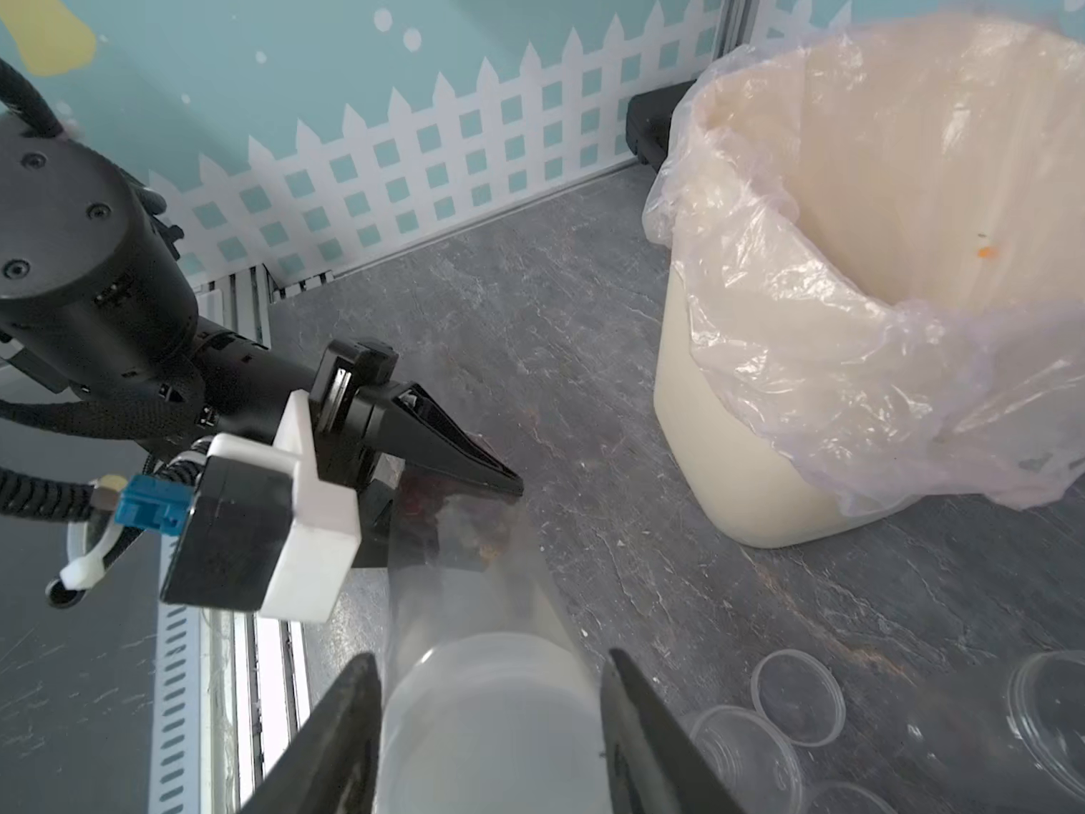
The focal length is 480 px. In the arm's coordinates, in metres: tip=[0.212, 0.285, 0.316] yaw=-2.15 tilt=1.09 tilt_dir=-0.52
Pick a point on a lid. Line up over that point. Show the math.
Lid: pixel (796, 693)
Going straight down, the gripper lands at: (497, 693)
Gap right in the image: about 0.184 m
Gap up in the image: about 0.039 m
Image right, in the arm's axes = (cos(yaw), sin(yaw)) = (cos(-2.15), sin(-2.15)) = (-0.547, -0.837)
Image up, in the arm's axes = (-sin(yaw), cos(yaw)) = (0.837, -0.547)
Move = gap right * image right + gap up * image up = 0.184 * (-0.547, -0.837) + 0.039 * (0.837, -0.547) = (-0.068, -0.175) m
Goal = tip + move = (0.212, 0.285) + (-0.068, -0.175) = (0.144, 0.110) m
Distance to move = sqrt((-0.068)^2 + (-0.175)^2) = 0.188 m
Lined up to begin with (within 0.02 m)? 0.188 >= 0.02, so no
